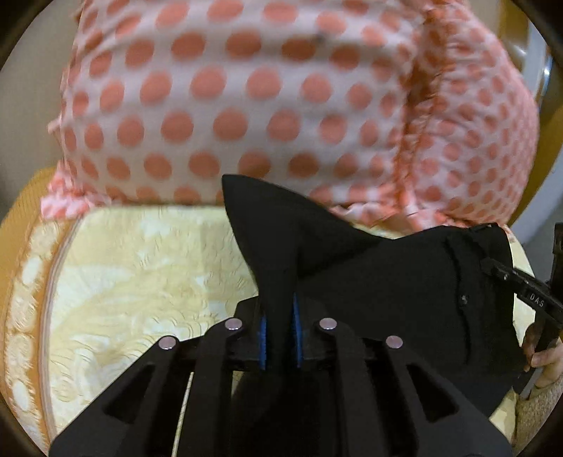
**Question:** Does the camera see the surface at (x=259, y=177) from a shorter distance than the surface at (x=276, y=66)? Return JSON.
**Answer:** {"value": false}

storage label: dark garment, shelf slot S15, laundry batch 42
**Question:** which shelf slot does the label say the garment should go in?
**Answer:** the label says it goes in shelf slot S15.

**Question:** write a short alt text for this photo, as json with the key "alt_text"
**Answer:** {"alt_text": "a gripper holding up a dark piece of fabric over a bed, with a polka dot pillow behind it"}

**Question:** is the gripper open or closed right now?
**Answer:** looks closed

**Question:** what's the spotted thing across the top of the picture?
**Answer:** a polka dot pillow

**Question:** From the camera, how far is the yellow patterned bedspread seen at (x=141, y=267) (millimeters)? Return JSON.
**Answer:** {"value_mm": 164}

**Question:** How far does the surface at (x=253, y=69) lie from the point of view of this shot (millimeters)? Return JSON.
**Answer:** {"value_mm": 142}

